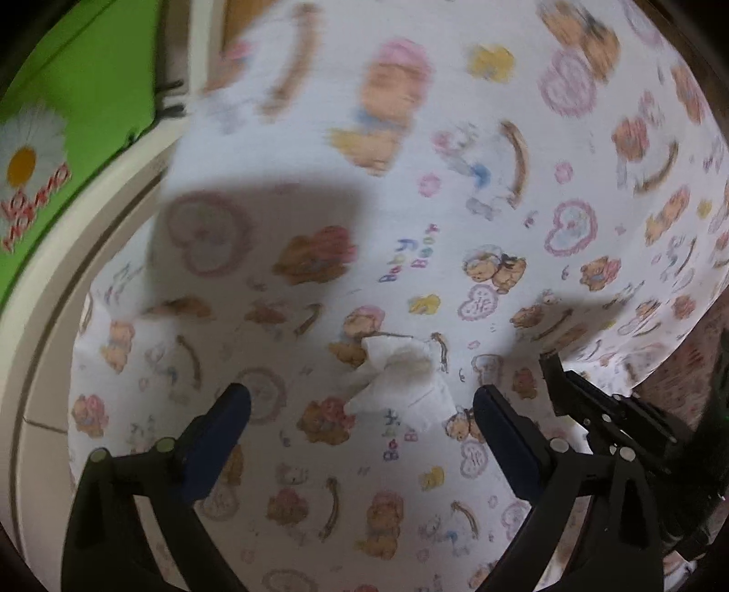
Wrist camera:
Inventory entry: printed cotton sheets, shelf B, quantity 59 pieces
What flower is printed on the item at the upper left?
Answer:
A white daisy with a yellow centre.
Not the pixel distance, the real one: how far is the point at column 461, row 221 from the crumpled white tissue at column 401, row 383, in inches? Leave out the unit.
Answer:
3.9
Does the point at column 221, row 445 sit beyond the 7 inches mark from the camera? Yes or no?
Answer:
no
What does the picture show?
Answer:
A black gripper is held over a crumpled white tissue lying on a cloth printed with cartoon figures, with a green item with a daisy at the upper left.
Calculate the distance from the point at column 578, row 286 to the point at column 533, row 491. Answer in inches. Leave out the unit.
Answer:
5.3
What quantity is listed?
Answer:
59 pieces
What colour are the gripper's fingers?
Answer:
The gripper's fingers are black.
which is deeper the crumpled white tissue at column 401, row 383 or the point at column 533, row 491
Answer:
crumpled white tissue at column 401, row 383
